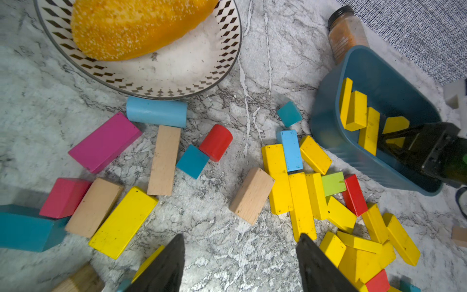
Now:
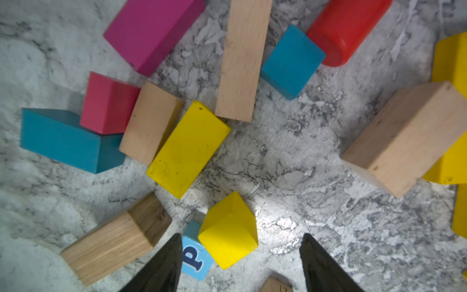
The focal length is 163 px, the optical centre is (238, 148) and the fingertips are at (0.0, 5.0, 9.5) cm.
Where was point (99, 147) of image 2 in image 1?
[51, 229]
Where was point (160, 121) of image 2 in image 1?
[105, 202]
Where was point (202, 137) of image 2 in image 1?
[137, 209]
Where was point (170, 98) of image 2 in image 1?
[115, 187]
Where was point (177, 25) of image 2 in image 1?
[123, 145]
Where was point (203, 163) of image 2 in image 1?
[137, 228]
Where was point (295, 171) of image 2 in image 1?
[203, 222]
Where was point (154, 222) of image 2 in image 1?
[90, 285]
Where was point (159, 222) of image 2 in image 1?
[94, 286]
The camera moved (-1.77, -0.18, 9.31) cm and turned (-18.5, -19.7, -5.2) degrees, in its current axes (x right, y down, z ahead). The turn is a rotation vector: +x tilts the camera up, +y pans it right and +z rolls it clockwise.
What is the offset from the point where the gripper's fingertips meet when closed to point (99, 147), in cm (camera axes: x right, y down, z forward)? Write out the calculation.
Same point in image 1: (51, 229)
Lens distortion: small
Corrected for the turn = (51, 229) rotated by (18.5, 19.7, 5.2) degrees = (152, 149)
Shift in x = 152 - 99 = 53 px
Pixels from centre = 152 - 238 = -86 px
Depth = (focal length * move right - pixels from centre * move ahead) / shift = (163 * (-1.77) - (-86) * 9.31) / 53 = (-288.51 - (-800.66)) / 53 = 512.15 / 53 = 9.7 cm
Right of the camera = (x - centre x) * depth / focal length = (99 - 238) * 9.7 / 163 = -8.3 cm
Down from the camera = (y - centre y) * depth / focal length = (147 - 148) * 9.7 / 163 = -0.1 cm
Offset = (right, down, depth) - fingertips = (-8.3, -0.1, 9.7) - (0.0, 5.0, 9.5) = (-8.3, -5.1, 0.2) cm
Between the fingers? no
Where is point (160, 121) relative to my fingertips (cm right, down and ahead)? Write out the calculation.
Same point in image 1: (105, 202)
Lens distortion: small
Corrected for the turn = (105, 202) rotated by (18.5, 19.7, 5.2) degrees = (182, 135)
Shift in x = 182 - 160 = 22 px
Pixels from centre = 182 - 238 = -56 px
Depth = (focal length * move right - pixels from centre * move ahead) / shift = (163 * (-1.77) - (-56) * 9.31) / 22 = (-288.51 - (-521.36)) / 22 = 232.85 / 22 = 10.6 cm
Right of the camera = (x - centre x) * depth / focal length = (160 - 238) * 10.6 / 163 = -5.1 cm
Down from the camera = (y - centre y) * depth / focal length = (121 - 148) * 10.6 / 163 = -1.8 cm
Offset = (right, down, depth) - fingertips = (-5.1, -1.8, 10.6) - (0.0, 5.0, 9.5) = (-5.1, -6.8, 1.1) cm
Between the fingers? no
